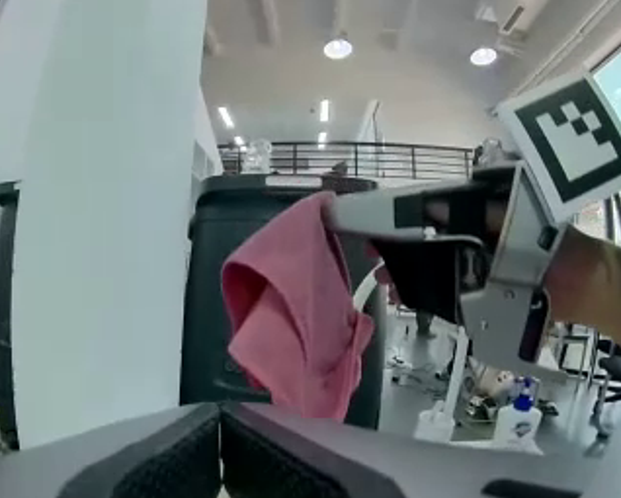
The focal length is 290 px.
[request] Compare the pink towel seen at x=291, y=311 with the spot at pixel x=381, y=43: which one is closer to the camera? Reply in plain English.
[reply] That's the pink towel seen at x=291, y=311.
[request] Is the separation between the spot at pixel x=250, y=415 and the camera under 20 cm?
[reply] yes
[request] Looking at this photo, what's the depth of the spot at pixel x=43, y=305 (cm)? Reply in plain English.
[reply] Its depth is about 31.5 cm.
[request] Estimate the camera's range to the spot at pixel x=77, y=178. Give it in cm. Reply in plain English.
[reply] 33.0 cm, roughly.
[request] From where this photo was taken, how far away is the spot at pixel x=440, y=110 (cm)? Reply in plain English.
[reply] Around 578.0 cm.
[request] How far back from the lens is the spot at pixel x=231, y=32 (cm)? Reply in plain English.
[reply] The camera is 479.2 cm from the spot at pixel x=231, y=32.
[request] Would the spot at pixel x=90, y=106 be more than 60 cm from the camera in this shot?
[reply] no
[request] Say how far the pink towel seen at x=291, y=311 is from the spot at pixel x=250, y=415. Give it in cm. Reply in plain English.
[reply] Just about 8.8 cm.
